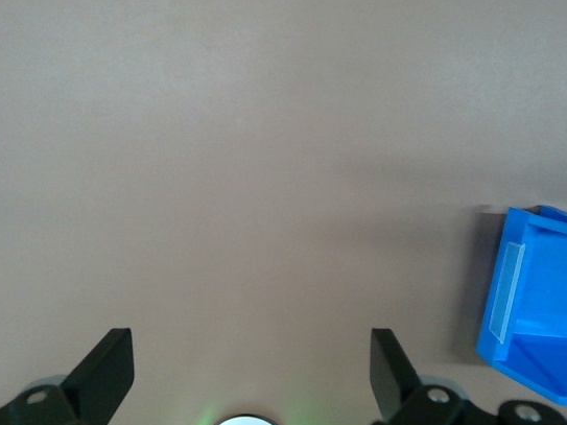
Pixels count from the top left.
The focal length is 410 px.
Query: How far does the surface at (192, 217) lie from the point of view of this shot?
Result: Its depth is about 649 millimeters.
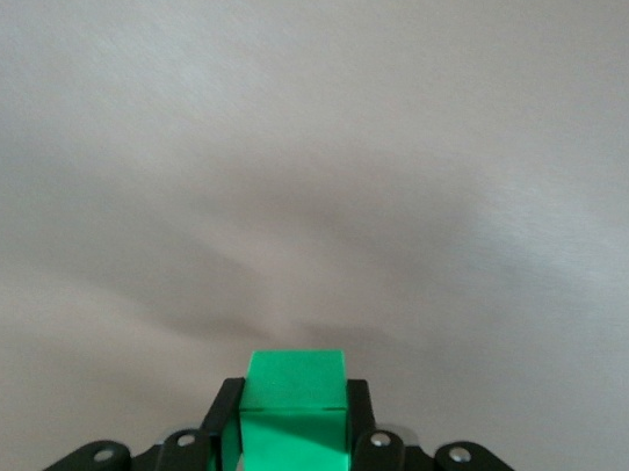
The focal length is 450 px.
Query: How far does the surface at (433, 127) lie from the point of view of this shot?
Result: Its depth is about 210 millimeters.
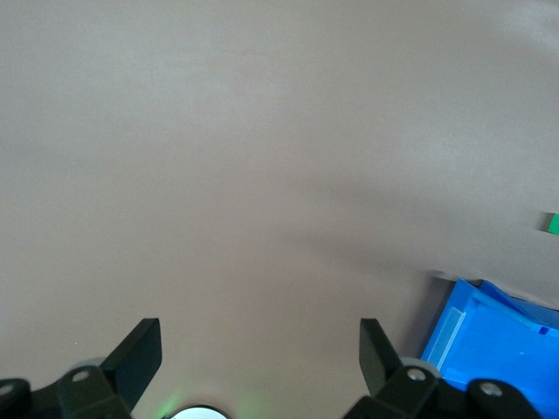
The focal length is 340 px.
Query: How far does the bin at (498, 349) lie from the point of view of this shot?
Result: Its depth is about 657 millimeters.
